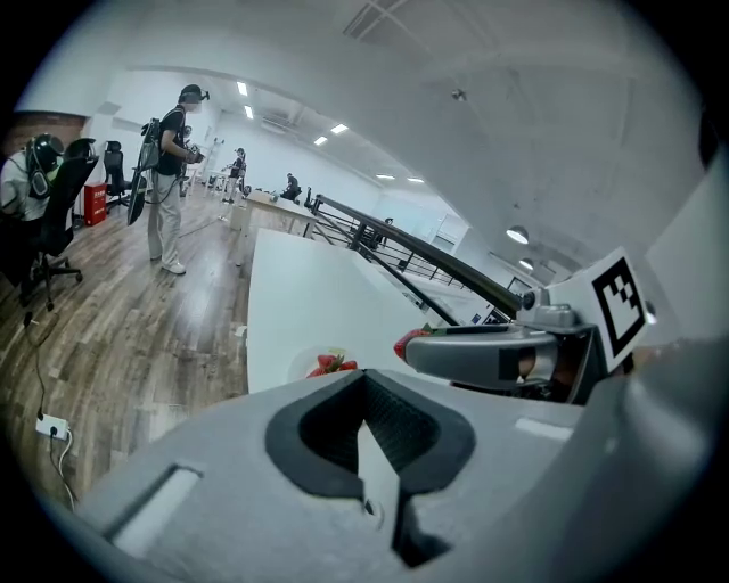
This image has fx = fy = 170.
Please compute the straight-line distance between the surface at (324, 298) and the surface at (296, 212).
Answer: about 5.3ft
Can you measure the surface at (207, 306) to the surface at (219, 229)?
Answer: about 6.5ft
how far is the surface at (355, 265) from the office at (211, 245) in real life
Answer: about 7.2ft
